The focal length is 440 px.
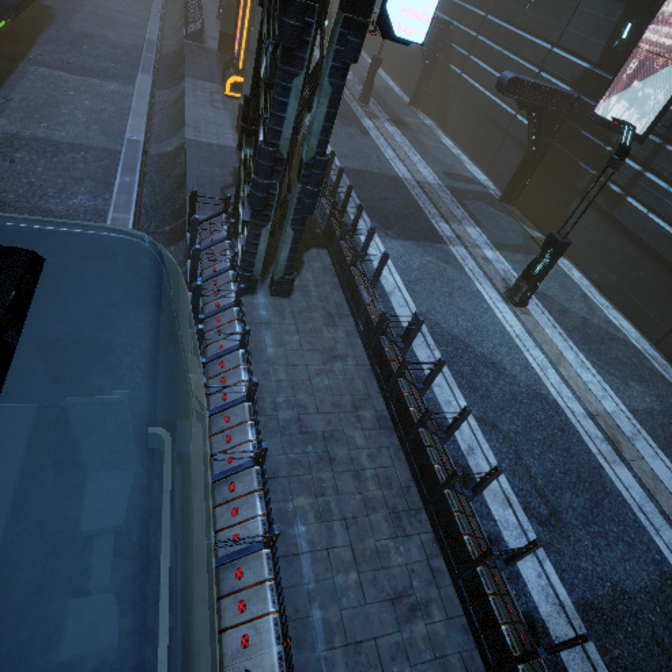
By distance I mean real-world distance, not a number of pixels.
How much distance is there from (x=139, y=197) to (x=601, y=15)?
1854 cm

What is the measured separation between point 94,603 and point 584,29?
909 inches

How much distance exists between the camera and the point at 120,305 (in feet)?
12.6

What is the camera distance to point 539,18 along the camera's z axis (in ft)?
62.9

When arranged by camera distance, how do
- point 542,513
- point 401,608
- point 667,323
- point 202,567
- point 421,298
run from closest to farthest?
point 202,567
point 401,608
point 542,513
point 421,298
point 667,323

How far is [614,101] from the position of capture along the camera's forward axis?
1569 centimetres

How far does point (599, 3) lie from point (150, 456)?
22.1 meters

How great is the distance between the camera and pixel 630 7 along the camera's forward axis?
15.3 meters

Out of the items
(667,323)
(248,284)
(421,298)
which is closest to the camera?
(248,284)

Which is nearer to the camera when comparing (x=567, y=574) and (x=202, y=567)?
(x=202, y=567)

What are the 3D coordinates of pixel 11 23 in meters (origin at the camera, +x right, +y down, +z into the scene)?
(-15.95, -15.37, 20.74)

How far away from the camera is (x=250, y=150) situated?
33.7 ft

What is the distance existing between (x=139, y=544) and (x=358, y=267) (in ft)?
25.7

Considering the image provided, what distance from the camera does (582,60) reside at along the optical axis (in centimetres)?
1737

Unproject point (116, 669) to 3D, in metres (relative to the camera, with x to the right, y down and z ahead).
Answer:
(-1.25, 1.89, 2.54)

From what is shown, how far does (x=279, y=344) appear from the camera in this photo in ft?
31.9

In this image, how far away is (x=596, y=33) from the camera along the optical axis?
16.6 metres

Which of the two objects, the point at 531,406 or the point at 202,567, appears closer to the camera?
the point at 202,567

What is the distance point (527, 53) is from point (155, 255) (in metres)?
22.7

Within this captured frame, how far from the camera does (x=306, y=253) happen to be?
41.2 ft

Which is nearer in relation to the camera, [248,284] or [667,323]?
[248,284]

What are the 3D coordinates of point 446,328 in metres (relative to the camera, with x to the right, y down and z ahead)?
(3.04, -0.23, 11.96)

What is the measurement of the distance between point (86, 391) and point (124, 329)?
3.29 feet
